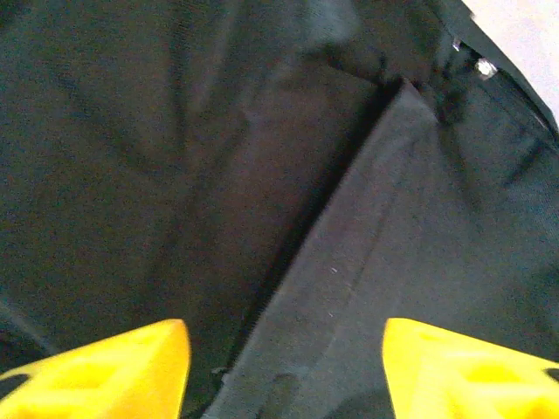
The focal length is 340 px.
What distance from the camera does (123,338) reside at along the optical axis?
3.12 inches

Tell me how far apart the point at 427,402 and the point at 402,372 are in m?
0.013

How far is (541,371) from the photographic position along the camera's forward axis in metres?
0.063

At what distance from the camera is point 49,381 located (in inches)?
2.44

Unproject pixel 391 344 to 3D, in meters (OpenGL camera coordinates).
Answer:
(0.029, -0.035, -0.088)

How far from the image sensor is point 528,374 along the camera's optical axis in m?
0.062

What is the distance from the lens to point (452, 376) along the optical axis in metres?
0.062

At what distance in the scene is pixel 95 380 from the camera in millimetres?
72

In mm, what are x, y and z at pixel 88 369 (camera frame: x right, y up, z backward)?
(-40, -34, -72)

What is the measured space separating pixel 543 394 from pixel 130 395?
0.071 meters

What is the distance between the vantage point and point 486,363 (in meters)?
0.070

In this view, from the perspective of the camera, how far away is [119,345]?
7.5cm

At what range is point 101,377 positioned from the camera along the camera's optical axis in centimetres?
7.3

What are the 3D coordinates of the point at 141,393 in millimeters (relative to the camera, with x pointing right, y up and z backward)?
(-27, -36, -66)
